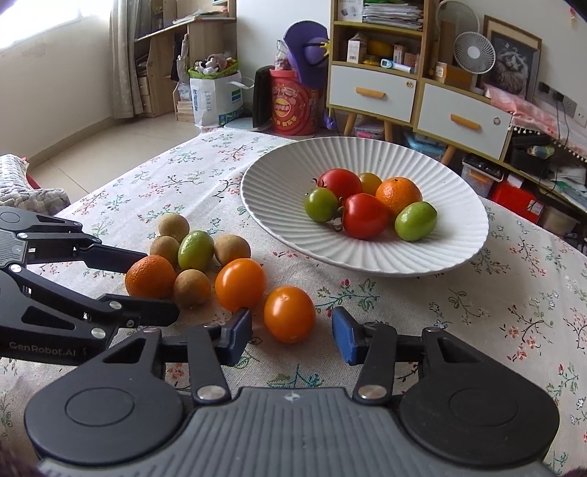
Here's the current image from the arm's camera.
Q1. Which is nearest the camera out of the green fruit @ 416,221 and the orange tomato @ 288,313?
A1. the orange tomato

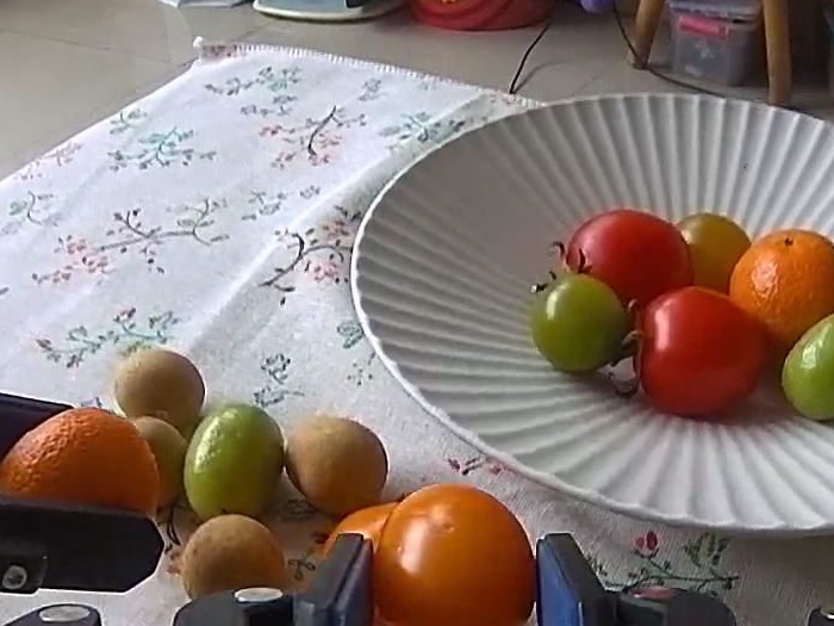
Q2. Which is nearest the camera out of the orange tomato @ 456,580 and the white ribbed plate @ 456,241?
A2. the orange tomato

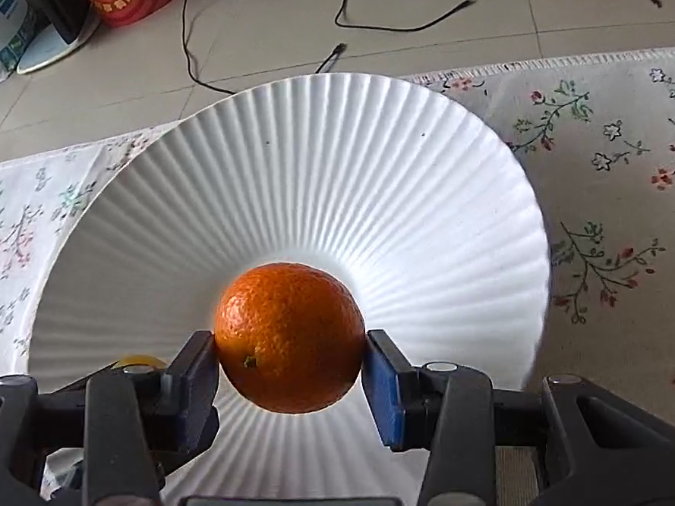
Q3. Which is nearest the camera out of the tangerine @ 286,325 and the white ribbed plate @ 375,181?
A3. the tangerine

